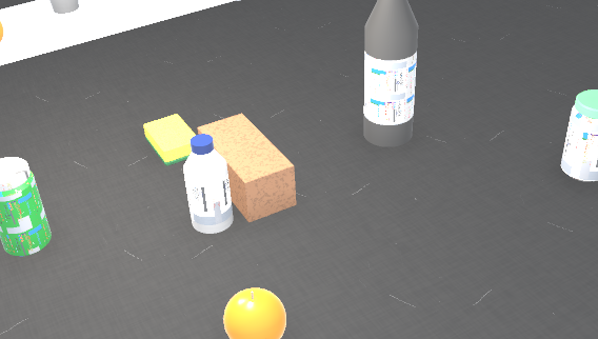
measured depth of the jar located at (x=16, y=205): 92 cm
measured depth of the bottle located at (x=207, y=186): 95 cm
range to the box located at (x=253, y=167): 100 cm
camera depth of the spot at (x=202, y=157): 94 cm
distance from the box located at (x=253, y=167) to the jar located at (x=16, y=205): 32 cm
the spot at (x=362, y=315) z distance from camera: 87 cm
